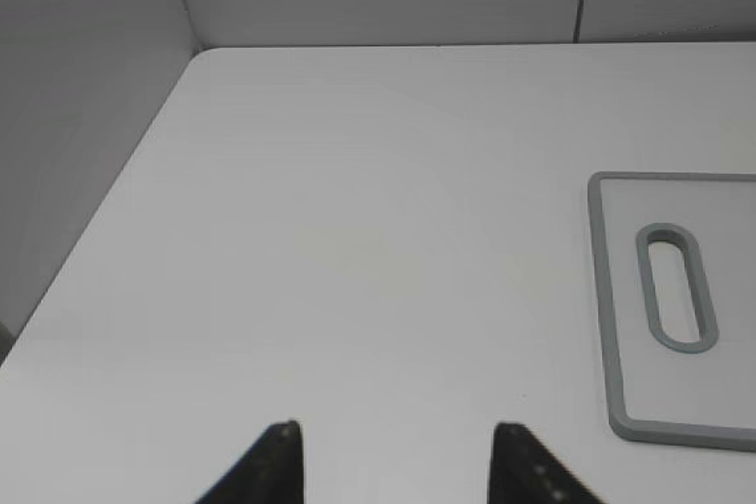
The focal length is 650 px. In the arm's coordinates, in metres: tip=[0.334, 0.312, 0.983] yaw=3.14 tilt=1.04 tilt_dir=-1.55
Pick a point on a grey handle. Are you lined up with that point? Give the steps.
Grey handle: at (654, 232)
Spot straight below the gripper: below the picture
Gap right in the picture ≈ 0.178 m
Gap up in the picture ≈ 0.275 m
Picture right, in the arm's axes = (cos(yaw), sin(yaw)) = (cos(3.14), sin(3.14)) = (-1.000, 0.002)
Picture up, in the arm's axes = (-sin(yaw), cos(yaw)) = (-0.002, -1.000)
Move = gap right · picture right + gap up · picture up = 0.178 · (-1.000, 0.002) + 0.275 · (-0.002, -1.000) = (-0.179, -0.275) m
Goal = tip + move = (0.334, 0.312) + (-0.179, -0.275) = (0.155, 0.037) m
Length of the move = √((-0.179)² + (-0.275)²) = 0.328 m
Lined up (within 0.02 m)? 0.328 ≥ 0.02, so no
